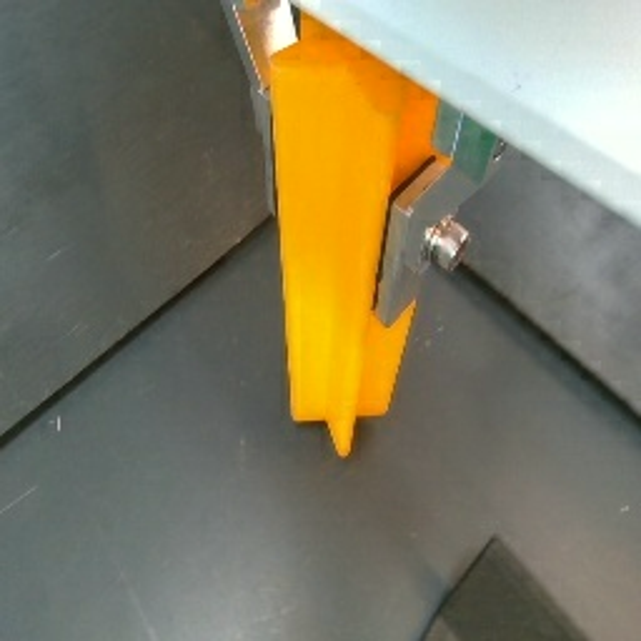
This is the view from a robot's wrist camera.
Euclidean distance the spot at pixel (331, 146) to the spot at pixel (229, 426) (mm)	150
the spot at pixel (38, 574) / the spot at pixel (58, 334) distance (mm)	95
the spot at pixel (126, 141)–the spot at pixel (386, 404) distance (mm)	193
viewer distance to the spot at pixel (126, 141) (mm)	236
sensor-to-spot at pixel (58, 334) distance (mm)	225
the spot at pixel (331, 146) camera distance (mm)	119
